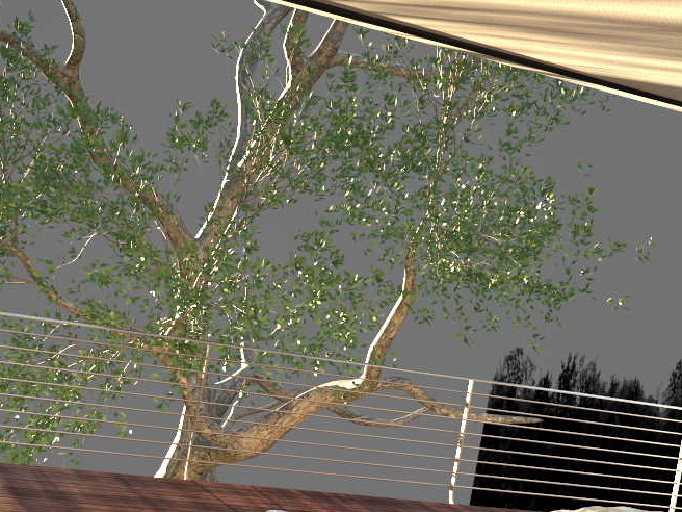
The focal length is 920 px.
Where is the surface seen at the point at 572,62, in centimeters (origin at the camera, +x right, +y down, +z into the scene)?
(105, -87, 415)

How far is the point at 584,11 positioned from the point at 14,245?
8.79 m

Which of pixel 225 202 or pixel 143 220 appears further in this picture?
pixel 225 202

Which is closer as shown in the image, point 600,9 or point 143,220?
point 600,9

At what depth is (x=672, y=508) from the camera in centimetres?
621

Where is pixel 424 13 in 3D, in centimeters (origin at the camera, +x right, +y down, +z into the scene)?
(33, -96, 360)

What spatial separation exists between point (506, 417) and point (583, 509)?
958cm

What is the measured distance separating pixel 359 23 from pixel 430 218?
11.5 feet

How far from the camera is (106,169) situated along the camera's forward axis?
322 inches

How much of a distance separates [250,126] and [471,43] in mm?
10009

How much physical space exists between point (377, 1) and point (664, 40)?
1.18 metres

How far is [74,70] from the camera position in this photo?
37.7 feet

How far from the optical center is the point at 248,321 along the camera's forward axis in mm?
7300

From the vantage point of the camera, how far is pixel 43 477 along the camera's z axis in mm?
4671

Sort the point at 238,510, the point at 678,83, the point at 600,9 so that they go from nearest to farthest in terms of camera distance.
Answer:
the point at 600,9 → the point at 678,83 → the point at 238,510

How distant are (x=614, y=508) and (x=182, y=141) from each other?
5.73 meters

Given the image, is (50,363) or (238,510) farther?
(50,363)

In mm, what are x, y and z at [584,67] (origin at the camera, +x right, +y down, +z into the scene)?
(1118, -865, 4198)

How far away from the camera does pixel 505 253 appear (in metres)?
8.65

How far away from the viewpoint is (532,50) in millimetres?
4022

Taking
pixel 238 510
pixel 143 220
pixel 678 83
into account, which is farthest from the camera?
pixel 143 220

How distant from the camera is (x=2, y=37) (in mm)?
11288

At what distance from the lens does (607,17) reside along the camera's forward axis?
2.68 metres
